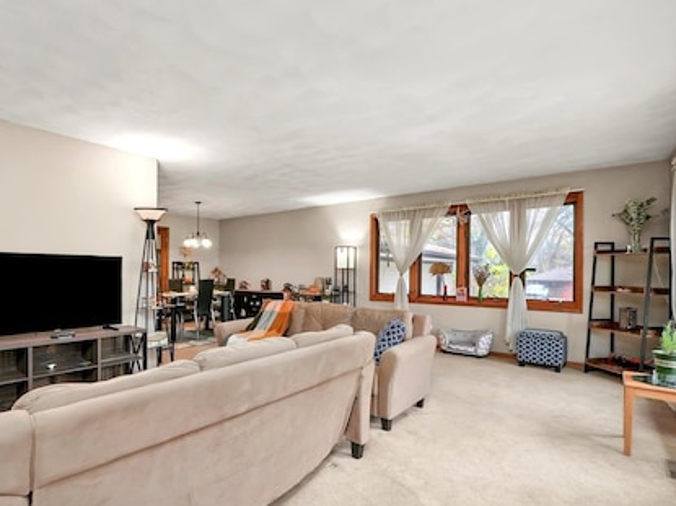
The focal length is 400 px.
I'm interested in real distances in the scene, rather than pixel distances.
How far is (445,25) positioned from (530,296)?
4.62 m

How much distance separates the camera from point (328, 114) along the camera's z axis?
3.40 m

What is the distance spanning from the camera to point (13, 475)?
98 cm

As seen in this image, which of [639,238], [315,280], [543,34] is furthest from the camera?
[315,280]

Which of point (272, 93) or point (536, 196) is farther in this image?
point (536, 196)

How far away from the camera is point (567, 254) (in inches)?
230

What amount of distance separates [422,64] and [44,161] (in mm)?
3343

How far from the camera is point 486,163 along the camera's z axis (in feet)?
16.7

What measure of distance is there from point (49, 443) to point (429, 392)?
3.49m

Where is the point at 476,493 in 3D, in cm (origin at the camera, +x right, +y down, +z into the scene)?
(74, 135, 232)

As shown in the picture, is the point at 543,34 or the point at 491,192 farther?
the point at 491,192

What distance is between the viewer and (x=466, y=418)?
3.48 metres

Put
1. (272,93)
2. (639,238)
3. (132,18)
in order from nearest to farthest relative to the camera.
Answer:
(132,18) → (272,93) → (639,238)

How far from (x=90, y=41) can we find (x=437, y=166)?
399cm

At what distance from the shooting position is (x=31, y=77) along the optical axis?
244 centimetres

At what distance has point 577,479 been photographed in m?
2.60

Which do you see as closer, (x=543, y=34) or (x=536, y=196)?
(x=543, y=34)

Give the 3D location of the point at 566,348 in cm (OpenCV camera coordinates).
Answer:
(278, 124, 555)

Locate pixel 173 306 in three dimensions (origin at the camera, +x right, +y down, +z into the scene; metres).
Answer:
(-2.47, 0.80, 5.55)

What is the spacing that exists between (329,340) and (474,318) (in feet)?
14.4

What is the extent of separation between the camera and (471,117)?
361cm

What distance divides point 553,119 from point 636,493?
2.77m

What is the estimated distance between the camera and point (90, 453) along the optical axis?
3.76 feet
